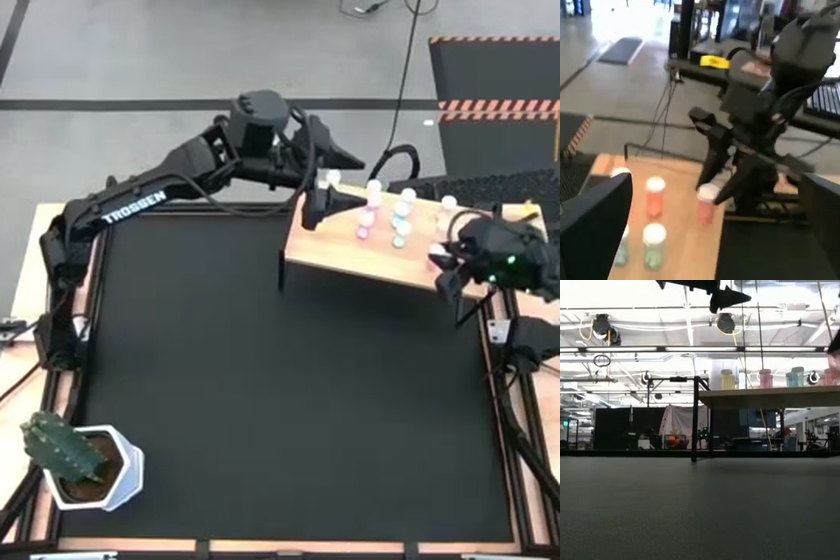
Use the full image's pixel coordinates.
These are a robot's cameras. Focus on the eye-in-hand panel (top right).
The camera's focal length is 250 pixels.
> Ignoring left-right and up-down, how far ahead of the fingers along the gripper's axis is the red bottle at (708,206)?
18.9 centimetres
